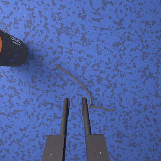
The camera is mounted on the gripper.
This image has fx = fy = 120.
Query: So how far away from us is the spot at pixel (158, 48) in this picture? Roughly is fine. Write numbers in words.
Result: Eleven inches.
Query: distance from camera to the spot at pixel (18, 51)? Roughly is fine. Write numbers in words.
Result: Nine inches.
Query: What's the distance to the spot at pixel (155, 101) from the camera position? Roughly is fine. Write numbers in words.
Result: Twelve inches.
Query: distance camera the spot at pixel (53, 79)
Roughly is fine. Write numbers in words.
Result: Eleven inches.
Query: How far away does the spot at pixel (115, 28) sit from the point where this was shot? Roughly is fine. Write numbers in words.
Result: Eleven inches.
Query: Distance, the spot at pixel (53, 79) to the spot at pixel (18, 51)? Roughly is fine. Write numbers in words.
Result: Four inches.
Query: Depth to the spot at pixel (18, 38), please. Roughly is fine. Write numbers in words.
Result: Eleven inches.
Query: From this vantage point, how far off is the spot at pixel (106, 122)? Roughly is fine. Write numbers in words.
Result: Twelve inches.
